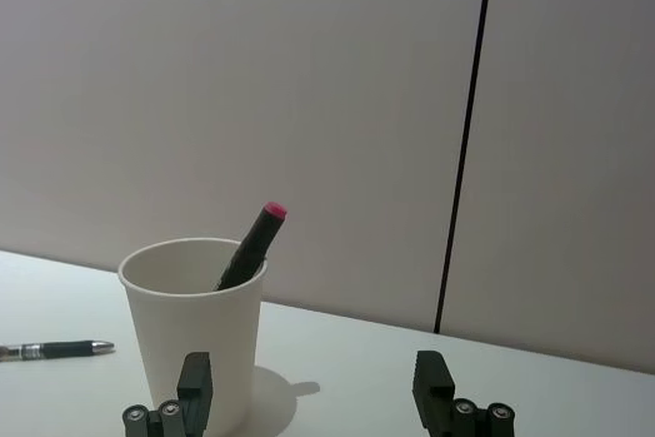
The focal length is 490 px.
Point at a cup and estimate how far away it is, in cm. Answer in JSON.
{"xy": [181, 317], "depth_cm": 25.8}
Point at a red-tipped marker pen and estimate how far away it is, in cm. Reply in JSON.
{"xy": [250, 254], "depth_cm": 29.3}
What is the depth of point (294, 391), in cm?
36.2
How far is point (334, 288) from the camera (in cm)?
46.8
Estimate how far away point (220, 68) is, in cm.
42.2
